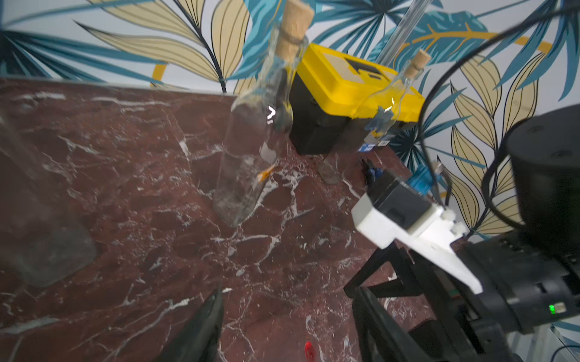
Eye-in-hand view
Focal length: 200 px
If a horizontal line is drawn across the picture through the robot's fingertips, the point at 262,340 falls below it.
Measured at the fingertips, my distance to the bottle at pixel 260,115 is 14.8cm.
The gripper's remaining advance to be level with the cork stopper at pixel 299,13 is 11.6cm.
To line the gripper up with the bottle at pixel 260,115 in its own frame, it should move 2.7cm left and 5.3cm up.
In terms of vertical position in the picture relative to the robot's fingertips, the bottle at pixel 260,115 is further up.
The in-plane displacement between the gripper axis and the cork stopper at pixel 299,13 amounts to 0.7cm right and 12.2cm up.
